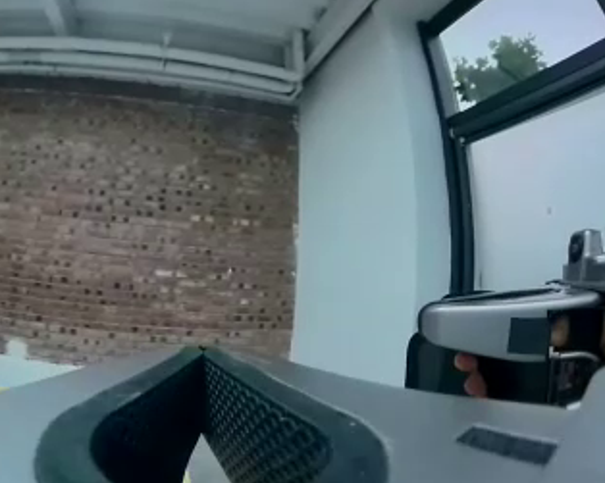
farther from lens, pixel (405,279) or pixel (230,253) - pixel (230,253)
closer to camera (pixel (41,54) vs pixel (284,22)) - pixel (41,54)
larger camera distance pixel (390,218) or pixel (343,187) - pixel (343,187)
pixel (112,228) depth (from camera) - 1.6m
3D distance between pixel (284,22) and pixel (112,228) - 1.9m
